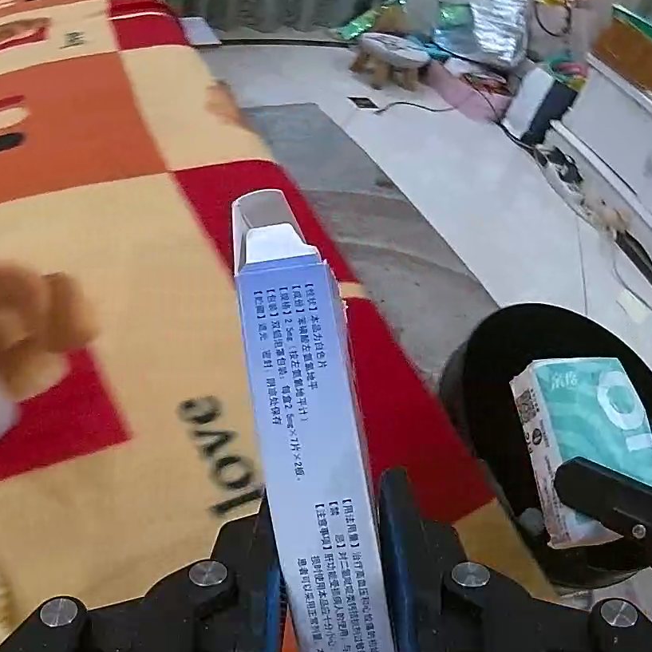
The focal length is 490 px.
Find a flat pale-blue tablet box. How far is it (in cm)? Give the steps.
Position in the image: (324, 483)
Endpoints: (267, 495), (370, 479)
Size in pixels = sqrt((370 - 267)^2 + (495 - 479)^2) = 104 px
Real size ≈ 1.9 cm
Distance = focal length * real size / size in pixels = 490 * 1.9 / 104 = 9.0 cm
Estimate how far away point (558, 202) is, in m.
1.44
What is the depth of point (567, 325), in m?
0.34
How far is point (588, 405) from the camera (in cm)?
15.9
